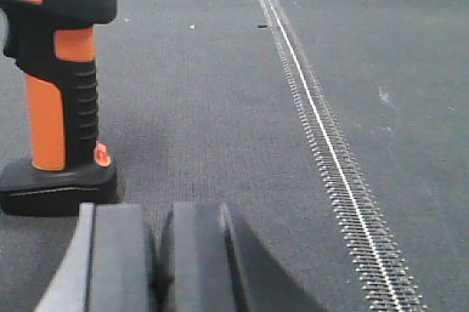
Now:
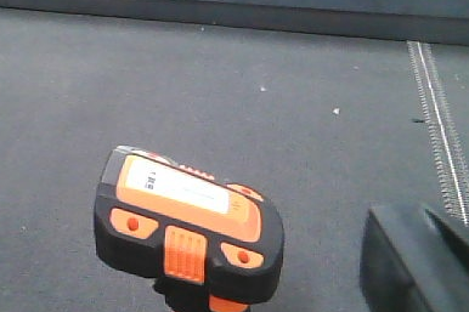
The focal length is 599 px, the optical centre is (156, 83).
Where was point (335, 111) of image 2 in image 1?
[192, 27]
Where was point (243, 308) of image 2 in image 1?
[89, 55]
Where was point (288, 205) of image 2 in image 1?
[148, 81]
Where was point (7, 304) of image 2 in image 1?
out of view
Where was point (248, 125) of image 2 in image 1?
[112, 40]
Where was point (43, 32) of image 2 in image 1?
out of view
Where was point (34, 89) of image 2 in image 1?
out of view
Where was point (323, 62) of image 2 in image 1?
[181, 1]
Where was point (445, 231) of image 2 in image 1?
on the gripper
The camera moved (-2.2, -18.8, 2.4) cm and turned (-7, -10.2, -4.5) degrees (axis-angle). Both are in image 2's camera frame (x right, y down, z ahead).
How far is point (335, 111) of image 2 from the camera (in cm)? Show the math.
Same point in image 1: (192, 27)
Lens distortion: small
Corrected for the turn = (192, 27) rotated by (7, 10.2, 4.5) degrees = (311, -43)
Shift in y = -43 - 111 = -154 px
Pixels from centre = -43 - 83 = -126 px
Depth = (focal length · move down - pixels from centre · move ahead) / shift = (599 · (-18.8) - (-126) · 2.4) / (-154) = (-11261.2 - (-302.4)) / (-154) = -10958.8 / (-154) = 71.2 cm
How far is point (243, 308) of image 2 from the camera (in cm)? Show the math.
Same point in image 1: (89, 55)
Lens distortion: small
Corrected for the turn = (89, 55) rotated by (7, 10.2, 4.5) degrees = (201, -20)
Shift in y = -20 - 308 = -328 px
Pixels from centre = -20 - 83 = -103 px
Depth = (focal length · move down - pixels from centre · move ahead) / shift = (599 · (-18.8) - (-103) · 2.4) / (-328) = (-11261.2 - (-247.2)) / (-328) = -11014 / (-328) = 33.6 cm
